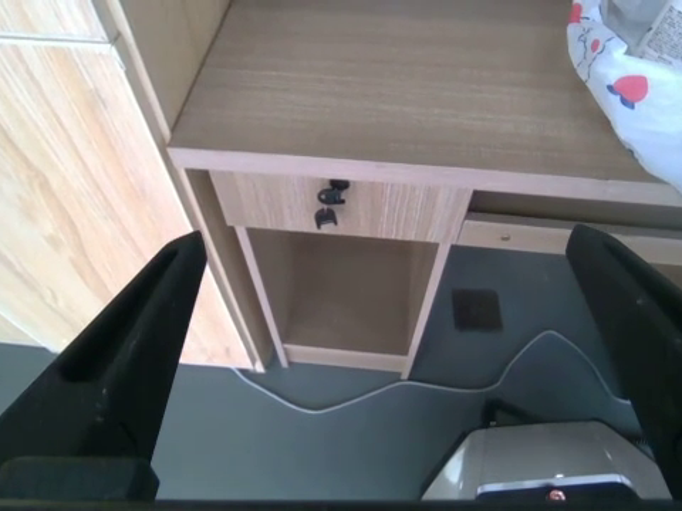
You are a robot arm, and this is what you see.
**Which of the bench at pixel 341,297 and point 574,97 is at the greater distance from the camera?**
Probably the bench at pixel 341,297.

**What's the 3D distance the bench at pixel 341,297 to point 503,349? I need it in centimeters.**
Roughly 41.4 centimetres.

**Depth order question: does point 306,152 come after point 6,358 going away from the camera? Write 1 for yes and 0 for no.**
0

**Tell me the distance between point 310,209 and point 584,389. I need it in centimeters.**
roughly 86.2 centimetres

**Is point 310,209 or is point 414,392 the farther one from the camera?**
Point 414,392 is further away.

